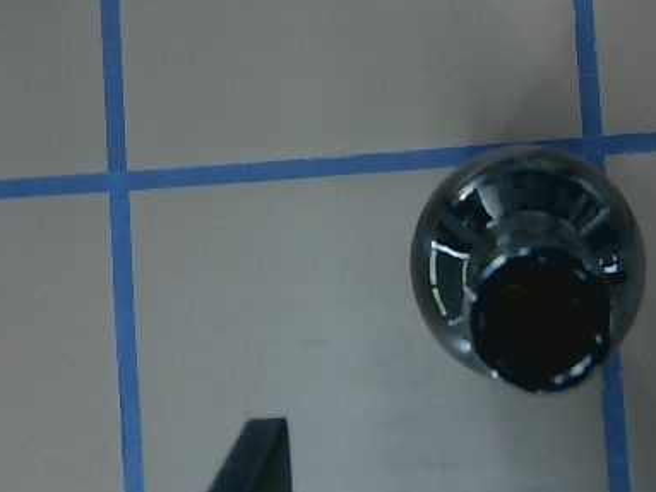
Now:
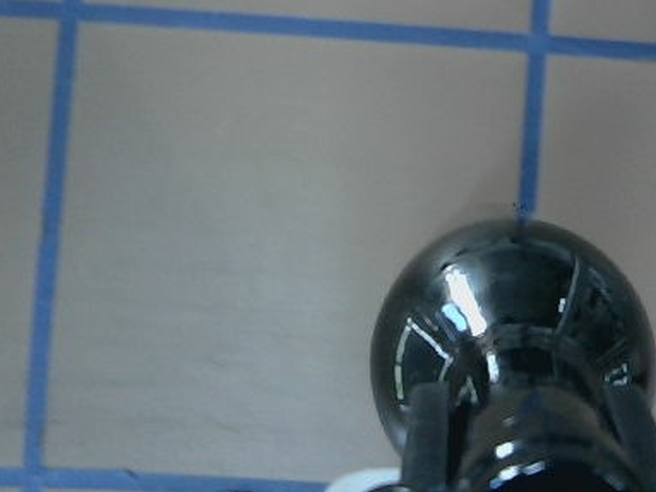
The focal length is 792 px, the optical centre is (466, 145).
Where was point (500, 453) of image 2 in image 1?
moved
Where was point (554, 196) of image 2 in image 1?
out of view
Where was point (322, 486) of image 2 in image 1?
out of view
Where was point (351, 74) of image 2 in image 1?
out of view
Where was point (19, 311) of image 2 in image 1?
[590, 466]
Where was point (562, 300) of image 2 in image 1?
out of view
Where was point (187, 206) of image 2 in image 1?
out of view
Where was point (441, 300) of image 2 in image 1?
out of view
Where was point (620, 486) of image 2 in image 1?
on the gripper
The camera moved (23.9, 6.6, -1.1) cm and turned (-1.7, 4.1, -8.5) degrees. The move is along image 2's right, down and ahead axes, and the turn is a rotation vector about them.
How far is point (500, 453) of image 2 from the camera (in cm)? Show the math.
In image 1: it moved, so can't triangulate
Estimated depth ≈ 11.0 cm
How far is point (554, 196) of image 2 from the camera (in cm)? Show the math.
In image 1: out of view, so can't triangulate
Estimated depth ≈ 41.4 cm
